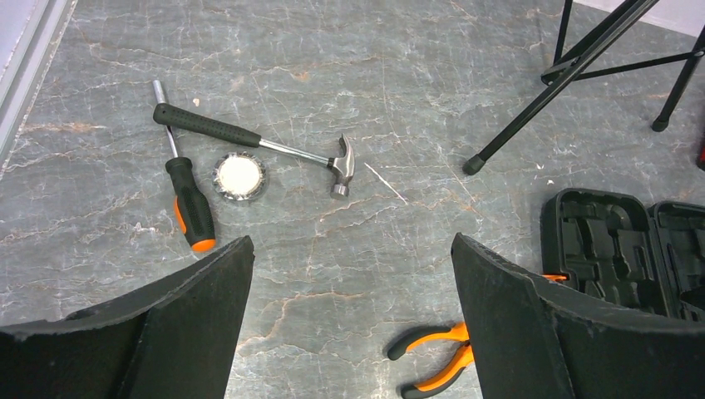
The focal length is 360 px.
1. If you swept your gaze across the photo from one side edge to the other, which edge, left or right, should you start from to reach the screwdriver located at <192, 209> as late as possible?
Right.
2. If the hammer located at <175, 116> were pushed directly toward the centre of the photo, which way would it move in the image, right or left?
Right.
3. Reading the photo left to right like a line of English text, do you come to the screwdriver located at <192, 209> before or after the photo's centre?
Before.
